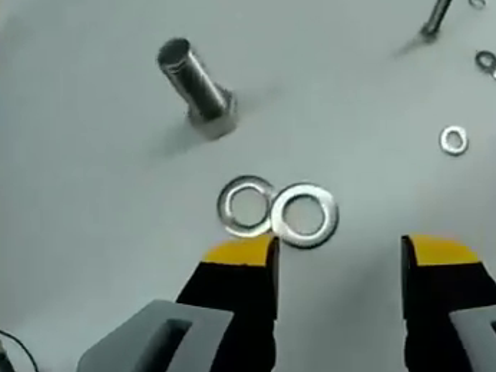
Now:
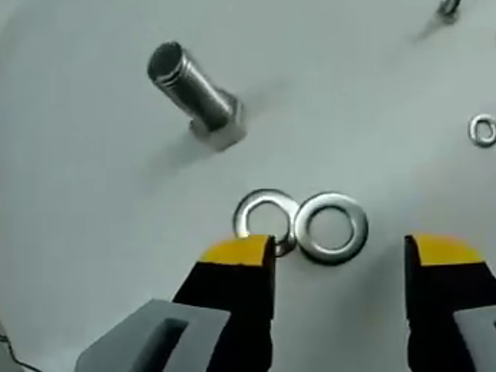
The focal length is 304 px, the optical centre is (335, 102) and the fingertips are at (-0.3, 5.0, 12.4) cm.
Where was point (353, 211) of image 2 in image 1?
[326, 202]
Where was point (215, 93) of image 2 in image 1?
[213, 88]
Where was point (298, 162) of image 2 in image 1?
[284, 155]
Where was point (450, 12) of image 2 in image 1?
[433, 31]
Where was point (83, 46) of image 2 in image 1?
[93, 35]
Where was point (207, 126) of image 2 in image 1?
[202, 116]
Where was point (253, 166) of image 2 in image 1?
[242, 156]
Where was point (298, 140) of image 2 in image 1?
[283, 136]
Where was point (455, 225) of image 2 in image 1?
[423, 224]
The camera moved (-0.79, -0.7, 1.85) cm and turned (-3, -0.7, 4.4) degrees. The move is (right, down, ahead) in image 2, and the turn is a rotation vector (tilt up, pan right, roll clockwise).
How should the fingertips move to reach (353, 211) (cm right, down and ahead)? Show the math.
Match in image 1: (326, 202)
Lens distortion: small
With the camera's turn undone = (326, 202) rotated by (3, 0.7, -4.4) degrees = (337, 185)
Parallax in y = 185 - 211 = -26 px
Pixels from centre = 185 - 102 = 83 px
Depth = (focal length * move down - pixels from centre * move ahead) / parallax = (304 * (-0.7) - 83 * 1.85) / (-26) = (-212.8 - 153.55) / (-26) = -366.35 / (-26) = 14.1 cm
Right of the camera ≈ 0.9 cm
Down from the camera ≈ 5.3 cm
Offset = (right, down, depth) - fingertips = (0.9, 5.3, 14.1) - (-0.3, 5.0, 12.4) = (1.2, 0.3, 1.7) cm
Between the fingers? no
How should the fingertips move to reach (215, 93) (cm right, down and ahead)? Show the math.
Match in image 1: (213, 88)
Lens distortion: small
With the camera's turn undone = (213, 88) rotated by (3, 0.7, -4.4) degrees = (216, 81)
Parallax in y = 81 - 93 = -12 px
Pixels from centre = 81 - 102 = -21 px
Depth = (focal length * move down - pixels from centre * move ahead) / parallax = (304 * (-0.7) - (-21) * 1.85) / (-12) = (-212.8 - (-38.85)) / (-12) = -173.95 / (-12) = 14.5 cm
Right of the camera ≈ -6.0 cm
Down from the camera ≈ -0.5 cm
Offset = (right, down, depth) - fingertips = (-6.0, -0.5, 14.5) - (-0.3, 5.0, 12.4) = (-5.7, -5.5, 2.1) cm
Between the fingers? no
